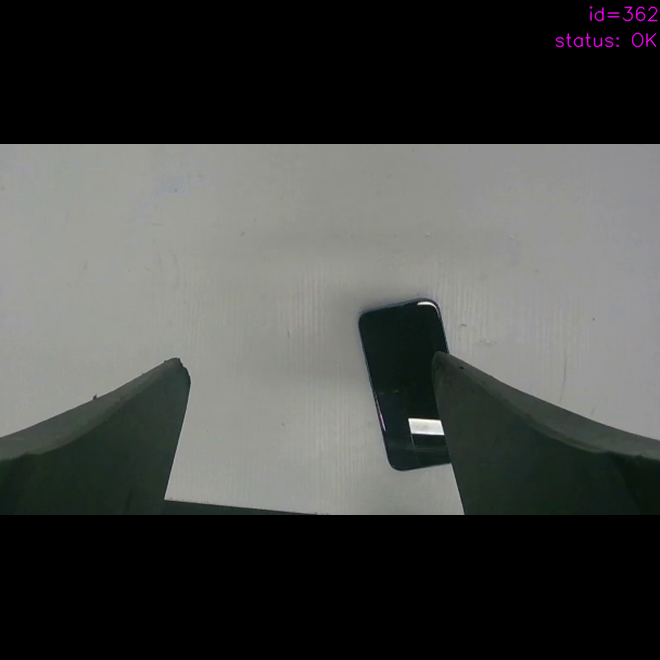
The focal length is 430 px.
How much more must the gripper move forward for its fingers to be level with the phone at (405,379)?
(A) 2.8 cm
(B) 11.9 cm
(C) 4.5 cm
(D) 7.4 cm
B

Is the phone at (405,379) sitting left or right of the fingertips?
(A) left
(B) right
B

